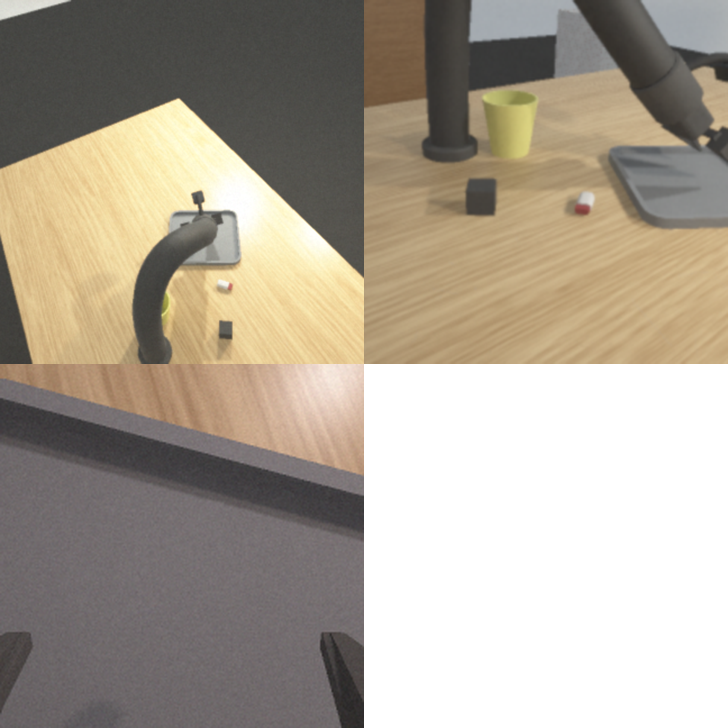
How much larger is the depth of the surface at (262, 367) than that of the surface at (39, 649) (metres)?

0.026 metres

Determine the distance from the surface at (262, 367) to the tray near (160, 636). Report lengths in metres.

0.107 metres

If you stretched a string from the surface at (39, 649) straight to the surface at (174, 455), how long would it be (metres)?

0.074 metres

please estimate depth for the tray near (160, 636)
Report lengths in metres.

0.150 metres

